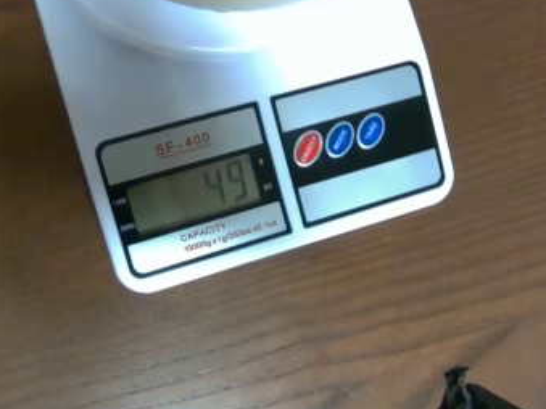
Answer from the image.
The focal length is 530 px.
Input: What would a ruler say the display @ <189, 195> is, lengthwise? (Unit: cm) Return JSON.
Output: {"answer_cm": 5.1}
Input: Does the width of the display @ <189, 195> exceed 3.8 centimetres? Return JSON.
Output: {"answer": false}
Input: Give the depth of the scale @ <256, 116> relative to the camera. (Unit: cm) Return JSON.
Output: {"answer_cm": 21.0}
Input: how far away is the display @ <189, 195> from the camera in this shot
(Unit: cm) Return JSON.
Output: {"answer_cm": 20.7}
